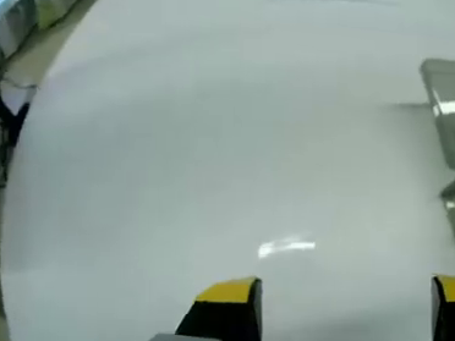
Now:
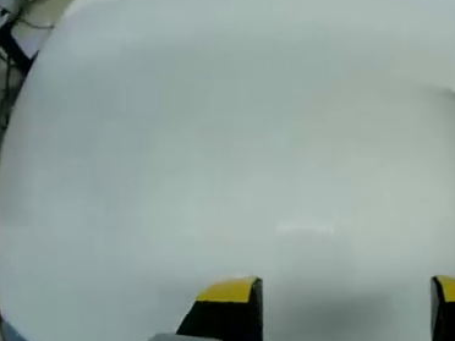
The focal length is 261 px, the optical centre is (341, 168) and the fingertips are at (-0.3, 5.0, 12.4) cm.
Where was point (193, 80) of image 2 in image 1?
[173, 127]
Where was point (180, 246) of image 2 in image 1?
[176, 275]
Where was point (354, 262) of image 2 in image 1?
[330, 268]
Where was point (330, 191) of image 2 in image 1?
[301, 210]
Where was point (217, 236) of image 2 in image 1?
[208, 262]
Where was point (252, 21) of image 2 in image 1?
[218, 68]
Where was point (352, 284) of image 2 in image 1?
[332, 287]
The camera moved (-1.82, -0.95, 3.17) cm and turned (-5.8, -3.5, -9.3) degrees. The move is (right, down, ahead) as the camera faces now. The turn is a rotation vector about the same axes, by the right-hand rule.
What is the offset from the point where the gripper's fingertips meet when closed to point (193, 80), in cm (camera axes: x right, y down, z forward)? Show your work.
In image 1: (173, 127)
Lens distortion: too large to triangulate
Depth ≈ 20.2 cm
Right of the camera ≈ -13.5 cm
Down from the camera ≈ -8.1 cm
Offset = (right, down, depth) - fingertips = (-13.5, -8.1, 20.2) - (-0.3, 5.0, 12.4) = (-13.2, -13.1, 7.8) cm
Would the fingertips close on that exact spot? no
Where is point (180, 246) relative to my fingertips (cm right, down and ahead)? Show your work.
In image 1: (176, 275)
Lens distortion: too large to triangulate
Depth ≈ 15.9 cm
Right of the camera ≈ -11.8 cm
Down from the camera ≈ 5.7 cm
Offset = (right, down, depth) - fingertips = (-11.8, 5.7, 15.9) - (-0.3, 5.0, 12.4) = (-11.5, 0.7, 3.5) cm
Would the fingertips close on that exact spot? no
